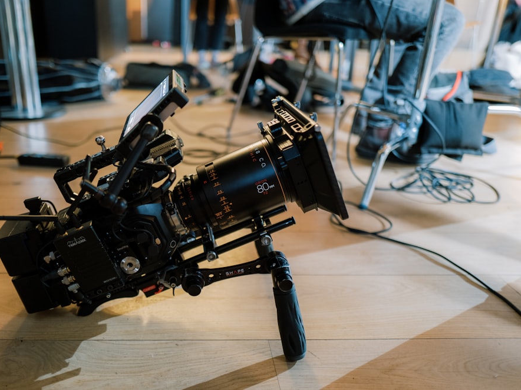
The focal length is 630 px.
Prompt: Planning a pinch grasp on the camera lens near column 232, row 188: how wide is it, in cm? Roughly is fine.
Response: Maybe 12 cm.

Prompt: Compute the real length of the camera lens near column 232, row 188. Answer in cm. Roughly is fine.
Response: It's 19 cm long.

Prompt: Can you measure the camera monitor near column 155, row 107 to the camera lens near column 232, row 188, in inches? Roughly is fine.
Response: Roughly 8 in in a straight line.

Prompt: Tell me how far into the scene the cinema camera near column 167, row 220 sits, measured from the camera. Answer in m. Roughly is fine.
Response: 1.11 m.

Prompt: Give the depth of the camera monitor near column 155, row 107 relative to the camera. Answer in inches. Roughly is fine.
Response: Roughly 40 in.

